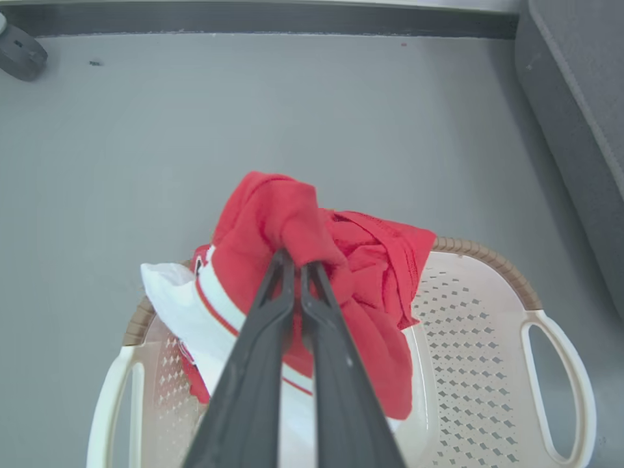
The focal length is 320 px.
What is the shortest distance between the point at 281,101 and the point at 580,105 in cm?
37.2

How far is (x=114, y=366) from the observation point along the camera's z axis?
169 mm

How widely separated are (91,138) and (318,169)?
281mm

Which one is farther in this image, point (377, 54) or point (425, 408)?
point (377, 54)

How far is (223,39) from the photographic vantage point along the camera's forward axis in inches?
17.90

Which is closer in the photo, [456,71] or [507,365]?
[507,365]

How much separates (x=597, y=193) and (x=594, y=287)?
144 mm

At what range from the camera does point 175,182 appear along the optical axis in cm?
37.2

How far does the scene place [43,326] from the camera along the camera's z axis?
0.967ft

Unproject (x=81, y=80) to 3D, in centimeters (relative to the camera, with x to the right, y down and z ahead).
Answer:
(-29.7, -19.9, 38.9)

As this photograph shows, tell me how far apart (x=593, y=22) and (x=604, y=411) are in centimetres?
47.6

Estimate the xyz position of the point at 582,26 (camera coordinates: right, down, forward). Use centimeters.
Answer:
(32.1, -24.7, 38.1)

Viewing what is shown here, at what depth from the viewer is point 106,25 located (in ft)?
1.337

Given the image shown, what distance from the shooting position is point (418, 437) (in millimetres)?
326

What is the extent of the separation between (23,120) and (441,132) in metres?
0.554

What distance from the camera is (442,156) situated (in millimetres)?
465

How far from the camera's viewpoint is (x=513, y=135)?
0.506m

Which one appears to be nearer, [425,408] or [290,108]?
[425,408]

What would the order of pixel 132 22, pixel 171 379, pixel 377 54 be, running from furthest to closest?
pixel 377 54 → pixel 132 22 → pixel 171 379

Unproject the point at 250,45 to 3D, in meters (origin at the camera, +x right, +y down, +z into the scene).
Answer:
(-0.089, -0.274, 0.461)

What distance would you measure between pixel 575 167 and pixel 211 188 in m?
0.466

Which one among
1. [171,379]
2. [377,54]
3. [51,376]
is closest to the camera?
[171,379]

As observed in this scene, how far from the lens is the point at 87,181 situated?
0.350 metres
